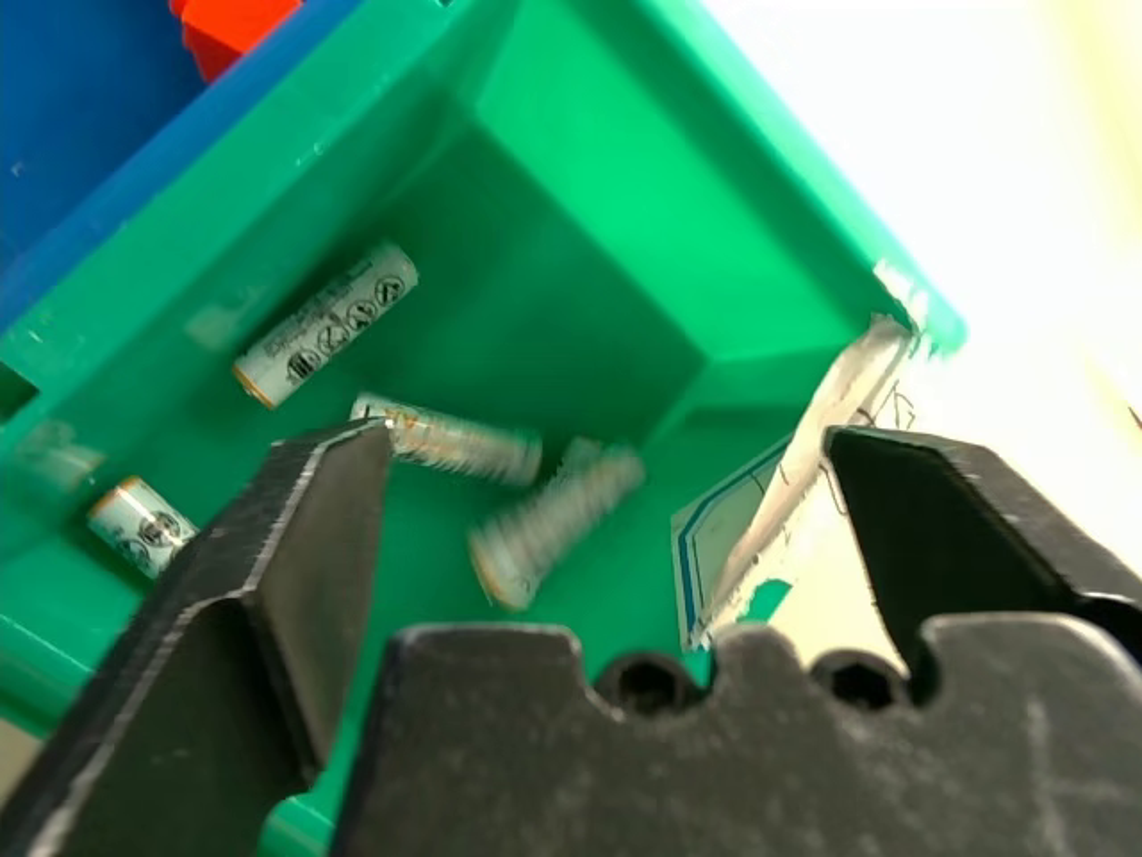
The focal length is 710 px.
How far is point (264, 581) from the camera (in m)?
0.059
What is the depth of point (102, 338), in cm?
10.2
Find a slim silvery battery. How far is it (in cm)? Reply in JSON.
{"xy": [334, 316], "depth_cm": 19.1}
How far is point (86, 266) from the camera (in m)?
0.101
